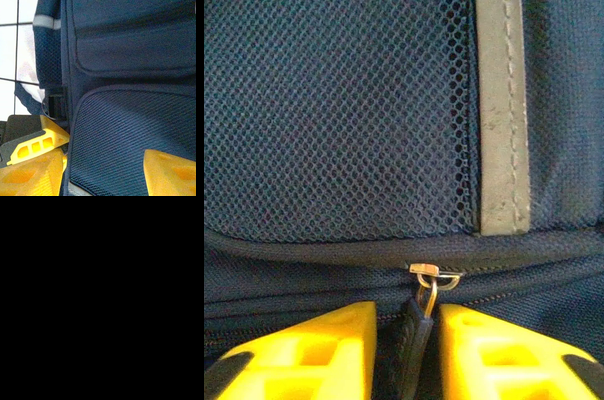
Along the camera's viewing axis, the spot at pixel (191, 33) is 10 cm out.
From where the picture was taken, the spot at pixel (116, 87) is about 12 cm away.
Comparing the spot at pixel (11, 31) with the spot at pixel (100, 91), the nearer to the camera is the spot at pixel (100, 91).
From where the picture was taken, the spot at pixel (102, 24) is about 13 cm away.
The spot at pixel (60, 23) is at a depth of 18 cm.
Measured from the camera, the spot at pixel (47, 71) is 19 cm away.
